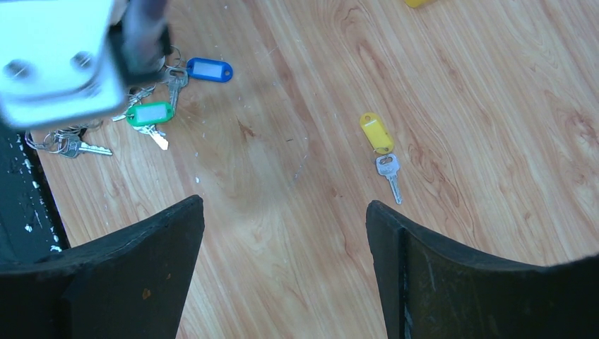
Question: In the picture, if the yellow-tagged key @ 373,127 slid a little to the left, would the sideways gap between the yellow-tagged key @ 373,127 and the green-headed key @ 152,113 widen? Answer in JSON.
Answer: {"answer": "no"}

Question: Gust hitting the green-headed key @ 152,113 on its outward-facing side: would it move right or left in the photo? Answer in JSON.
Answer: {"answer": "right"}

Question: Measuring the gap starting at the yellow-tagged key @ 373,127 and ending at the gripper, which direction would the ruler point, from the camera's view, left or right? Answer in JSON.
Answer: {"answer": "left"}

